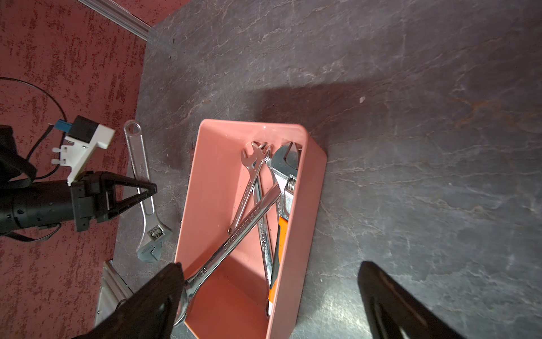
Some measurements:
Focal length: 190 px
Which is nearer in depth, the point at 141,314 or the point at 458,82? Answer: the point at 141,314
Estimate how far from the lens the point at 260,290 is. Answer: 272 mm
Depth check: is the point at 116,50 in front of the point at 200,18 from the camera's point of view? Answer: no
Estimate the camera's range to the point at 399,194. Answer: 191 mm
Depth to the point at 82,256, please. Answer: 582 mm
